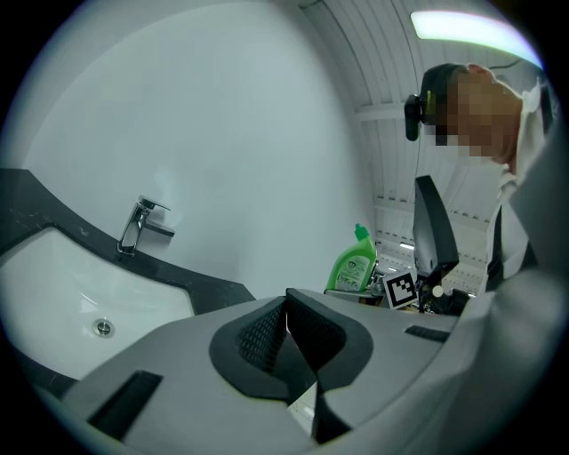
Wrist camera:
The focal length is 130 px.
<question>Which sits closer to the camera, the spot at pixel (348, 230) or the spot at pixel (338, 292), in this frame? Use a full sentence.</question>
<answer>Of the spot at pixel (348, 230) and the spot at pixel (338, 292), the shallower in depth is the spot at pixel (338, 292).</answer>
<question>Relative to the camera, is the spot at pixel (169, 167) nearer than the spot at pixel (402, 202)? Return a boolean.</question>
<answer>true</answer>
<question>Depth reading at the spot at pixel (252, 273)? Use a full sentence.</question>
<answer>The z-distance from the camera to the spot at pixel (252, 273) is 0.666 metres.</answer>
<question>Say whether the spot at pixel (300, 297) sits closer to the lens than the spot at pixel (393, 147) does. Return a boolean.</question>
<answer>true</answer>
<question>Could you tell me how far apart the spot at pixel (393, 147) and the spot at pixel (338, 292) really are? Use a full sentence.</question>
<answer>As the crow flies, the spot at pixel (393, 147) to the spot at pixel (338, 292) is 2.087 metres.</answer>
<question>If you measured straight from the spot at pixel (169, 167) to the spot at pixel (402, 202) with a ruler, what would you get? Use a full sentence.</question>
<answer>The 3D distance between the spot at pixel (169, 167) and the spot at pixel (402, 202) comes to 3.107 metres.</answer>
